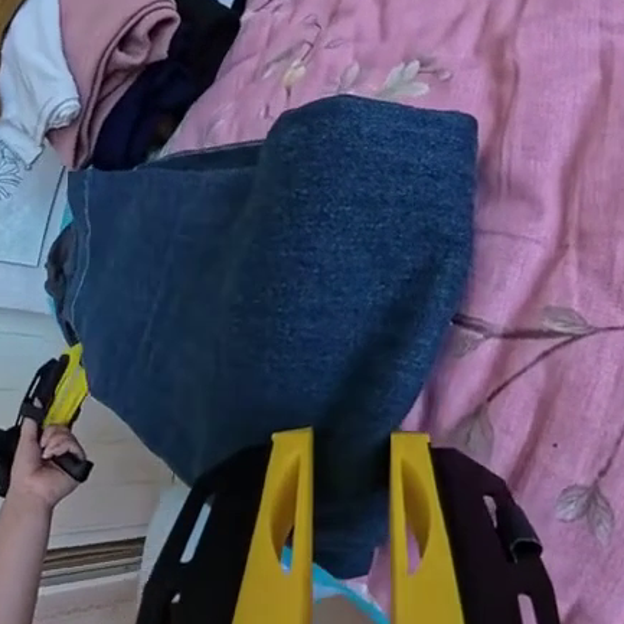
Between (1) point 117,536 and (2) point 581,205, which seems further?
(1) point 117,536

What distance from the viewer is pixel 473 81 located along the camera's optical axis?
204 mm

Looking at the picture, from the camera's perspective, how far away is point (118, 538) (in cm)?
141.1

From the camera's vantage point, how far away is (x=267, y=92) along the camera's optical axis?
1.138 feet

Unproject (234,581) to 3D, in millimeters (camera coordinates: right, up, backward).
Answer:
(-16, -50, -64)

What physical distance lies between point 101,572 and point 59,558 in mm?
201

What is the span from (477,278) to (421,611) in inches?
5.70

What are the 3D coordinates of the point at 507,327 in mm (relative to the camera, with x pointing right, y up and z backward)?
(83, -3, -162)

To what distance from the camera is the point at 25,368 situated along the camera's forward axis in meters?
1.154

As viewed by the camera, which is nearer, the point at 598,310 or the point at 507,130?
the point at 598,310

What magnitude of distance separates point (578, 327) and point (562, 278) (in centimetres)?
2.3

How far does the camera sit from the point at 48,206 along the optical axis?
3.179 feet

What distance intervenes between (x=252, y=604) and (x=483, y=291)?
6.21 inches

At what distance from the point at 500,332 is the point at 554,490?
70 millimetres

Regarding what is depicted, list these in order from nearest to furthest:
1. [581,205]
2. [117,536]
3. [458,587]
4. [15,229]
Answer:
1. [458,587]
2. [581,205]
3. [15,229]
4. [117,536]

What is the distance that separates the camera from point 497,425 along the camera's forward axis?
153 millimetres

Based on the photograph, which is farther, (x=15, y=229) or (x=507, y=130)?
(x=15, y=229)

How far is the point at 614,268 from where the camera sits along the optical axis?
5.48 inches

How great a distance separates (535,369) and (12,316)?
1.409 meters

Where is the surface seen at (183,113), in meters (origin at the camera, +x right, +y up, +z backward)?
(-0.174, 0.280, -0.527)

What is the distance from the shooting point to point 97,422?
1343 millimetres

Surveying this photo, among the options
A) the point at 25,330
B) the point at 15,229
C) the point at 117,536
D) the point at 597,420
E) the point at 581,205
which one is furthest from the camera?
the point at 117,536

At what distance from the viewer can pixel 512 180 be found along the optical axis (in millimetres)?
178
